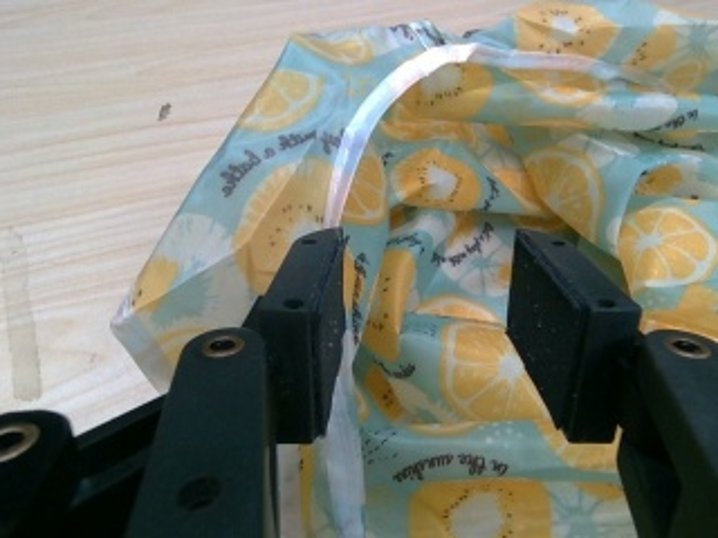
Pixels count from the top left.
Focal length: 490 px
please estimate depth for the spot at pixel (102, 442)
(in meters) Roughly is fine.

0.07 m

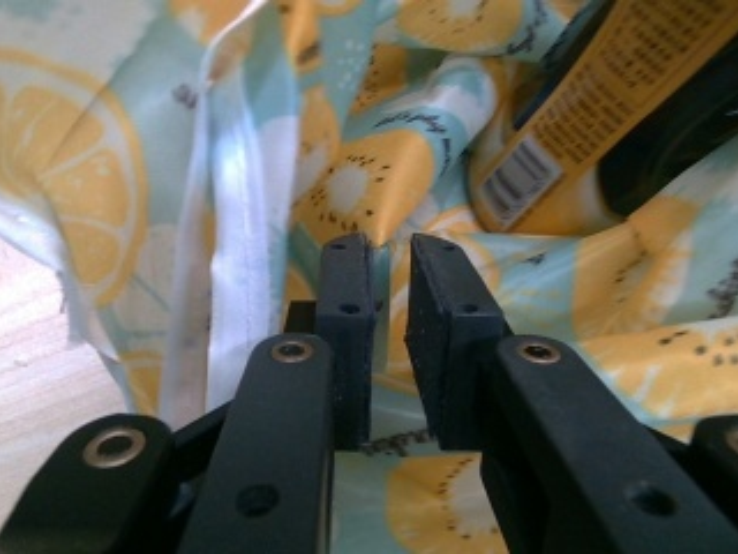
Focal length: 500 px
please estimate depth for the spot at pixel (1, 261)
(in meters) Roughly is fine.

0.15 m

